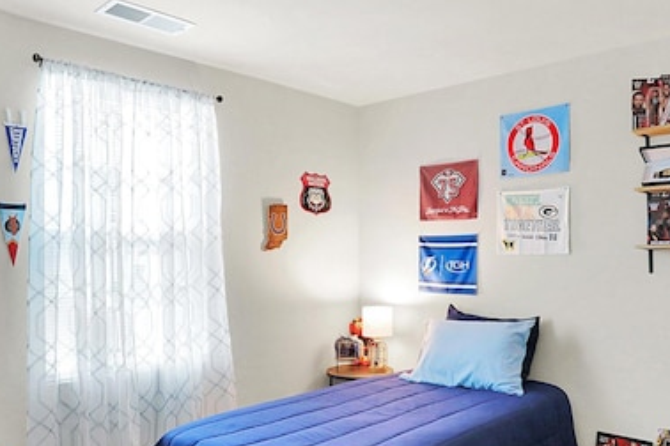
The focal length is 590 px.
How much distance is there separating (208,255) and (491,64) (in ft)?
6.70

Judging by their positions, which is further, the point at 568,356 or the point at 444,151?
the point at 444,151

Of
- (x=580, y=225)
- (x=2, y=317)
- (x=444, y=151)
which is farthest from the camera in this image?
(x=444, y=151)

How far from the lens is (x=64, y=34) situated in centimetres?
306

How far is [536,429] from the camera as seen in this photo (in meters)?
2.93

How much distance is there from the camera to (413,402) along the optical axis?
2.98 metres

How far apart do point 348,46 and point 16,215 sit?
6.17 feet

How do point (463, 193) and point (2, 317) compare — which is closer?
point (2, 317)

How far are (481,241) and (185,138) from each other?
1945 mm

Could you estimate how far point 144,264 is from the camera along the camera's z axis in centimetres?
321

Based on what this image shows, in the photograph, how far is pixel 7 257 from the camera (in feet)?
9.21

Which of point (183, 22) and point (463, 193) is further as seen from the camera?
point (463, 193)

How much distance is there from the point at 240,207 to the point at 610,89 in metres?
2.29

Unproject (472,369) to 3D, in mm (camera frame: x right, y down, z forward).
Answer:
(787, 837, 3282)

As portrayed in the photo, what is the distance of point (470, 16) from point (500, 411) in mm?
1931

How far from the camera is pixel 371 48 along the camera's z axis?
331 centimetres

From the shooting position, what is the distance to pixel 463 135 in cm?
392

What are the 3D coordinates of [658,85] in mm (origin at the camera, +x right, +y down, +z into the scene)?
(1627, -687, 2913)

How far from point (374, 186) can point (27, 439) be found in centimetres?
273

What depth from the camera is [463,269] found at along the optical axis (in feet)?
12.7

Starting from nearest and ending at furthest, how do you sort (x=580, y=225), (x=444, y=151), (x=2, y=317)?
1. (x=2, y=317)
2. (x=580, y=225)
3. (x=444, y=151)

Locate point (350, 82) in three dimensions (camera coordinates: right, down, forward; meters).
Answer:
(0.11, -0.93, 3.95)

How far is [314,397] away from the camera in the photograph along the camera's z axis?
3.08 m
